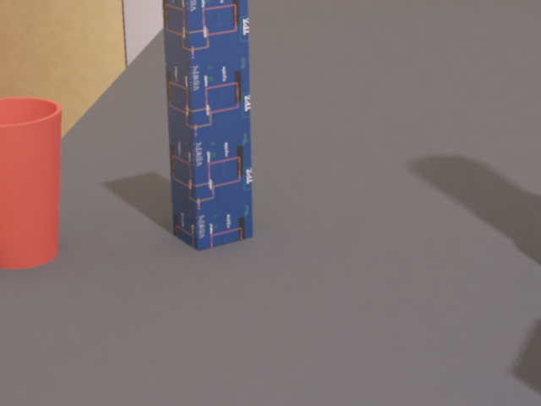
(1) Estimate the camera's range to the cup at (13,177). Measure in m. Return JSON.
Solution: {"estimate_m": 0.74}
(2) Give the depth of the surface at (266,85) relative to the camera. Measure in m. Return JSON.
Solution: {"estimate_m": 1.23}
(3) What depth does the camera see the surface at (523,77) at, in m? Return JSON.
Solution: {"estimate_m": 1.24}
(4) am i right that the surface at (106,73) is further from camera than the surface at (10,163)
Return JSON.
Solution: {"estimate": true}
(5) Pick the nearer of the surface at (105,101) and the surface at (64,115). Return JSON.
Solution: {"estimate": "surface at (105,101)"}
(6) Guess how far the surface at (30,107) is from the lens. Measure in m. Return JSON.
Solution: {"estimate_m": 0.79}
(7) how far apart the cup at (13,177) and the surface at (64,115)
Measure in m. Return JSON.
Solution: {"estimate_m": 1.08}
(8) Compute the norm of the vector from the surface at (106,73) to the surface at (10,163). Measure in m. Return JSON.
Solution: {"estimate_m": 1.35}
